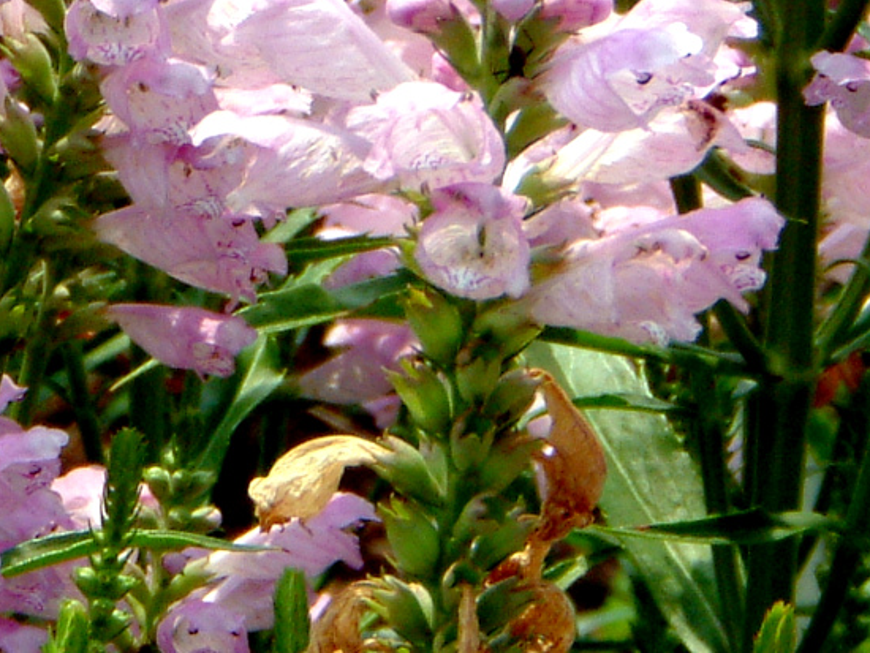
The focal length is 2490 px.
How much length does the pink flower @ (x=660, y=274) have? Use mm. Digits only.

28

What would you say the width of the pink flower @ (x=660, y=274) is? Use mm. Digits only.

13

